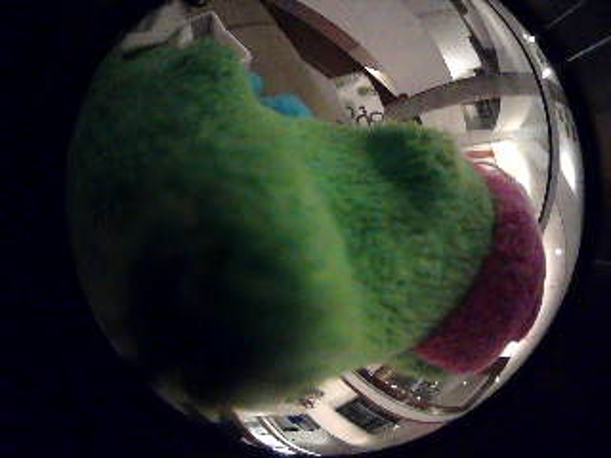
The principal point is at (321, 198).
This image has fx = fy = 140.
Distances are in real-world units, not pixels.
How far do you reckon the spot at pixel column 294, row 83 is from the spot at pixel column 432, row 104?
A string stretched from the spot at pixel column 294, row 83 to the spot at pixel column 432, row 104 would measure 4.55 meters.
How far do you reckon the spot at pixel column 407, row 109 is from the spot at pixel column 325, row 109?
A string stretched from the spot at pixel column 407, row 109 to the spot at pixel column 325, row 109 would measure 4.64 meters.
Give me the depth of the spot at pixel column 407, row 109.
In camera coordinates, the spot at pixel column 407, row 109 has a depth of 3.61 meters.
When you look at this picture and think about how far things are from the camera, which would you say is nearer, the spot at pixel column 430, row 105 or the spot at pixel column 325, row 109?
Of the spot at pixel column 430, row 105 and the spot at pixel column 325, row 109, the one in front from the camera's view is the spot at pixel column 325, row 109.
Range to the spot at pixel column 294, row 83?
The spot at pixel column 294, row 83 sits 0.39 meters from the camera.
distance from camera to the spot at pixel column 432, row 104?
Looking through the camera, the spot at pixel column 432, row 104 is about 2.94 meters away.
